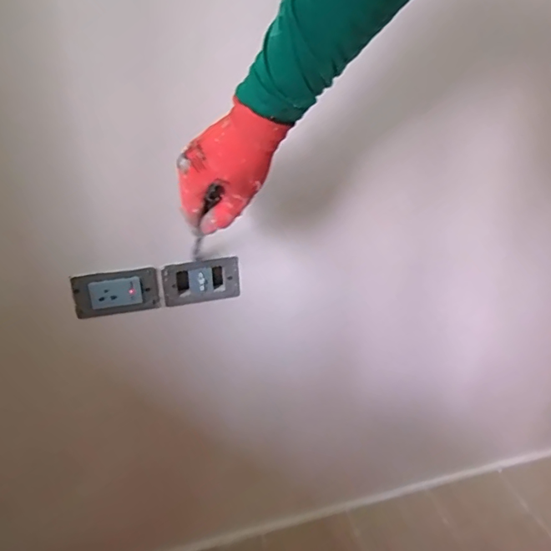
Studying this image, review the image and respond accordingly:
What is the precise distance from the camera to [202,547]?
106.1cm

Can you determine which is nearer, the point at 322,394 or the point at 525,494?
the point at 322,394

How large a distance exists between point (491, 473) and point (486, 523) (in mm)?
142

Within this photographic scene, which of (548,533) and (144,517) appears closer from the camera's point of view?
(144,517)

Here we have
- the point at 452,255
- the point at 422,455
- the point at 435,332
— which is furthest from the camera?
the point at 422,455

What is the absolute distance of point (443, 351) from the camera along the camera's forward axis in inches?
41.52

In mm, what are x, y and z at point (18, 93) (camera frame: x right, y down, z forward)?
(-289, -204, 558)

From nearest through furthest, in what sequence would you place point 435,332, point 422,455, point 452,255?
point 452,255
point 435,332
point 422,455

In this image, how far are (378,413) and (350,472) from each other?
14.9 cm

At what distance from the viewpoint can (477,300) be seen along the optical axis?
3.295 ft

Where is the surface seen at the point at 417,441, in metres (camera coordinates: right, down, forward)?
(0.323, 0.379, 1.134)

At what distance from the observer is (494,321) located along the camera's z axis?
3.404ft

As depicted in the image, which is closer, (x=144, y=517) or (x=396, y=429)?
(x=144, y=517)

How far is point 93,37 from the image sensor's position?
587 millimetres

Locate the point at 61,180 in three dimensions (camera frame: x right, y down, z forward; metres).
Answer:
(-0.273, -0.121, 0.633)

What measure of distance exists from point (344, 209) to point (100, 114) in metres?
0.391

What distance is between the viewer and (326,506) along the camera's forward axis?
112.1 centimetres

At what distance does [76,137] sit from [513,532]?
3.912 ft

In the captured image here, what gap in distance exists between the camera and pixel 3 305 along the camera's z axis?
681 millimetres

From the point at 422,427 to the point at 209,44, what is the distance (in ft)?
2.963

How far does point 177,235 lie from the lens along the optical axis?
2.398 ft

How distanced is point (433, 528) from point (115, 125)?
3.536 feet

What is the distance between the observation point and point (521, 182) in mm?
861
